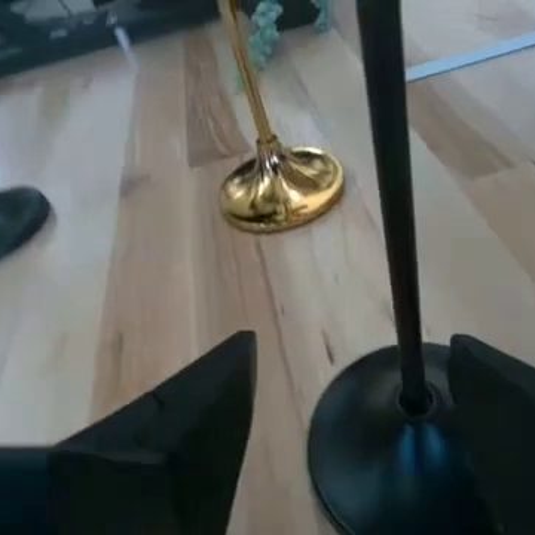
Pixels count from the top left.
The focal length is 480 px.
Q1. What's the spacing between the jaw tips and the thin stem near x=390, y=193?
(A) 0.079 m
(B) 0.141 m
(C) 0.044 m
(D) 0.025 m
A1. C

